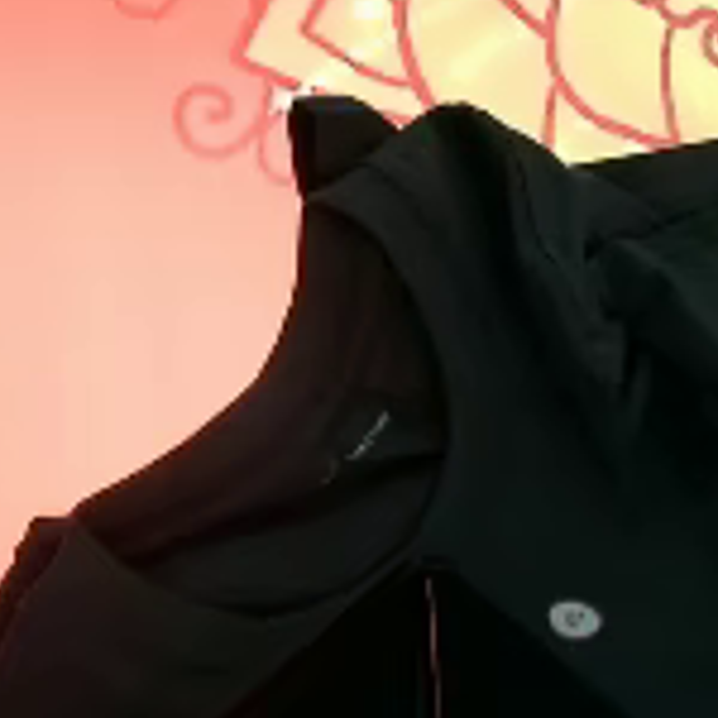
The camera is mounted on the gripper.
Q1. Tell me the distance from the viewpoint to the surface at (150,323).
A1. 0.381 meters.

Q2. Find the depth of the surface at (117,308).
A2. 0.378 meters.

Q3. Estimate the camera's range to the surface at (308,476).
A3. 0.364 meters.

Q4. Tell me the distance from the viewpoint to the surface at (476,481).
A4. 0.368 meters.

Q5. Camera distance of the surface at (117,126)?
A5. 0.383 meters.

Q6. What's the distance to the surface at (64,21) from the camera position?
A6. 0.381 meters.

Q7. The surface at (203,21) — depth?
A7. 0.394 meters.

